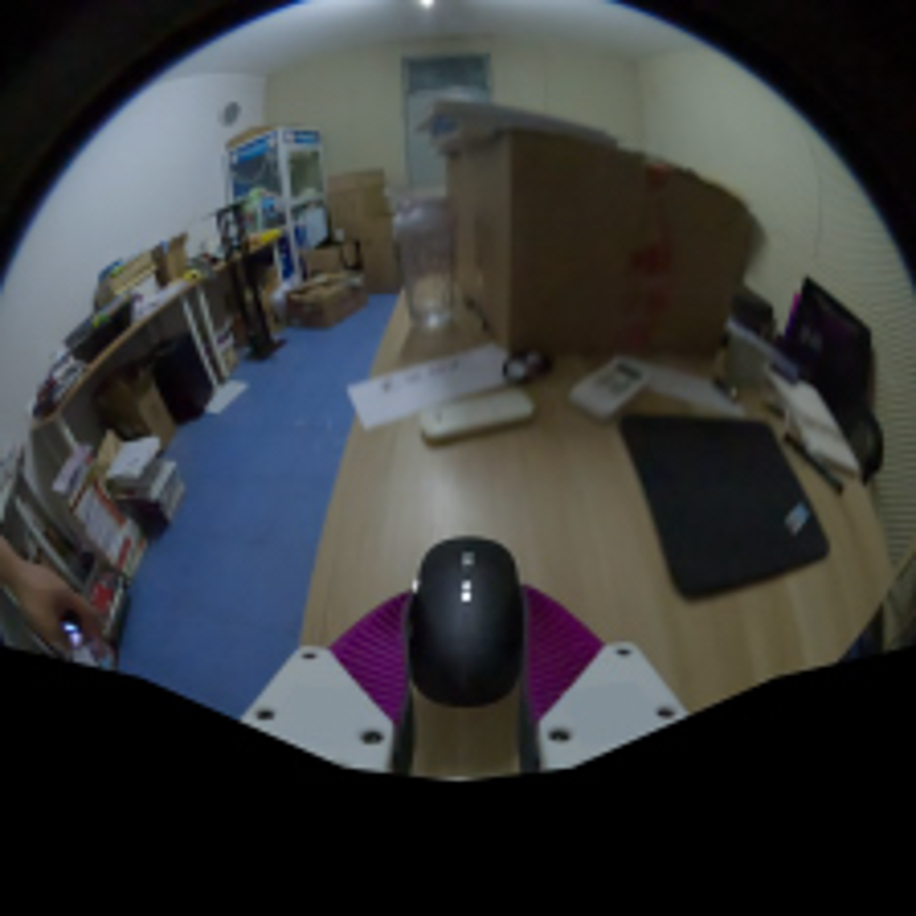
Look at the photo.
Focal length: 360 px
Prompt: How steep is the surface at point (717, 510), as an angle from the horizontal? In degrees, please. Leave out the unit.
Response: 1

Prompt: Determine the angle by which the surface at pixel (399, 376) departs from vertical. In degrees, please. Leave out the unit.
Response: 90

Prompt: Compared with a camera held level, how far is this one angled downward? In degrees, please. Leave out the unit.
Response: 44

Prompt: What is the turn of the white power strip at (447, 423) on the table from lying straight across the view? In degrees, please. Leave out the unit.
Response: 21

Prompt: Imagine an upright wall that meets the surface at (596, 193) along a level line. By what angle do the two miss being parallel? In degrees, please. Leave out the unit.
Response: 0

